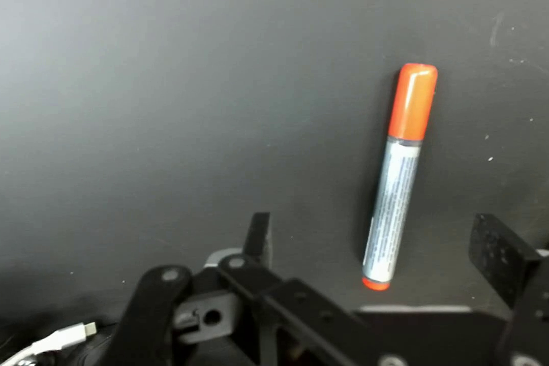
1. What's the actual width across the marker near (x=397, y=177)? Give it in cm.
1.8 cm
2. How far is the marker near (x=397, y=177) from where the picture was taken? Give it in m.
0.196 m
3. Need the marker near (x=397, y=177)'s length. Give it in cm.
13.0 cm
